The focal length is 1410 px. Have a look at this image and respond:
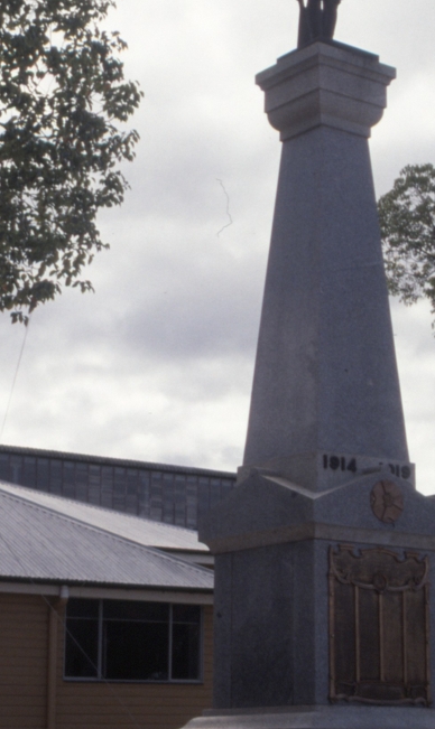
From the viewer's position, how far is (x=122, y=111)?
11.3 metres

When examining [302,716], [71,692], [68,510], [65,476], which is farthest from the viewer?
[65,476]

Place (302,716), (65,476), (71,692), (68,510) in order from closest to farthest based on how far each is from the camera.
(302,716) < (71,692) < (68,510) < (65,476)

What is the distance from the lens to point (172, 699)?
24648 millimetres

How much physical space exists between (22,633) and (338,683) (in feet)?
47.2

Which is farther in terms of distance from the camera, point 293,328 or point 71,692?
point 71,692

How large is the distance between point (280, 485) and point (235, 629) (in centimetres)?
116

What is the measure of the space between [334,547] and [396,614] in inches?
28.1

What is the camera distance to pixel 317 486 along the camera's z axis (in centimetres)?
998

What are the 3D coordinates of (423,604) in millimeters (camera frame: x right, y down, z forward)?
(1498, 1748, 10198)

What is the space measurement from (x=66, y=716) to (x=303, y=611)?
14.5 metres

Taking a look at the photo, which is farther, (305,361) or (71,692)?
(71,692)

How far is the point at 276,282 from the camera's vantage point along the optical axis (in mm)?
11058

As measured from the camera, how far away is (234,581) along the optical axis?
411 inches

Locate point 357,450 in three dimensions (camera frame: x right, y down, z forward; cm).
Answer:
(103, 64, 1034)

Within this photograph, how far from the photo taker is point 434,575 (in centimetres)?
1038

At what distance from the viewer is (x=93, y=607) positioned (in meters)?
24.1

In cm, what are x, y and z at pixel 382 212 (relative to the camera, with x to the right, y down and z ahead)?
(252, -232, 2152)

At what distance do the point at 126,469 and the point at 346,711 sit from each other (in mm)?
35691

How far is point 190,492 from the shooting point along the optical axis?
150 feet

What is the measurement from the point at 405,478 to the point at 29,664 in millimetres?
14045

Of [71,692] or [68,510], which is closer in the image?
[71,692]

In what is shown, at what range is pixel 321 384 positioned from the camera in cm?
1033
